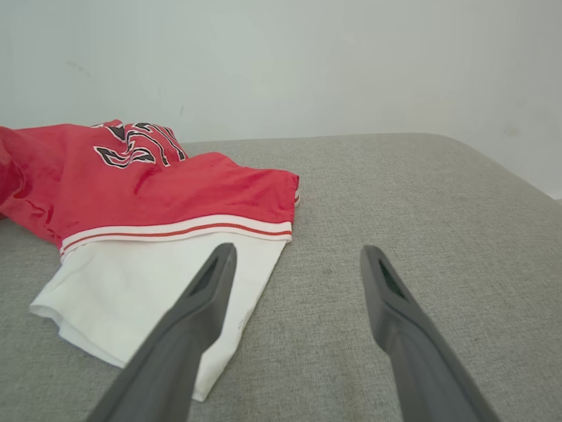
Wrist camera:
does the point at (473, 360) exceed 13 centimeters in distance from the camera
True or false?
True

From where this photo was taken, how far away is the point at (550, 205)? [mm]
I'd estimate 308 millimeters.

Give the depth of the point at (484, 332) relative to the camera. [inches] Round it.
The camera is 7 inches from the point at (484, 332).

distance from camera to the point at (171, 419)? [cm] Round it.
Looks like 6 centimeters.

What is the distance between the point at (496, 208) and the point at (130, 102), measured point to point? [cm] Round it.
About 61 centimeters.

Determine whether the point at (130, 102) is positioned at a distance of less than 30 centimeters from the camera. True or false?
False

